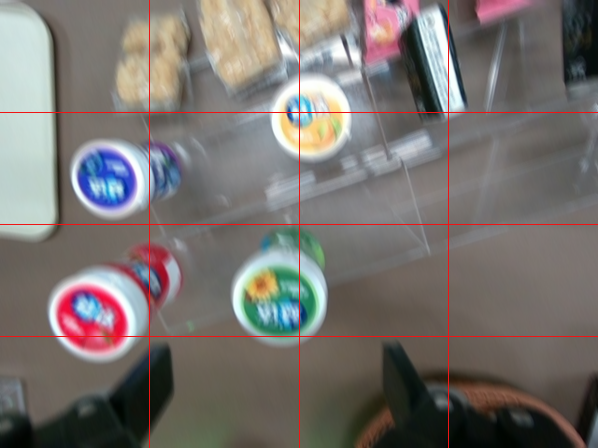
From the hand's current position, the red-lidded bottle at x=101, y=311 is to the left.
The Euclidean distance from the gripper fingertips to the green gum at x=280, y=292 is 2.1 inches.
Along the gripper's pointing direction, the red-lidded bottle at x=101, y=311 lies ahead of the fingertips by 2.4 inches.
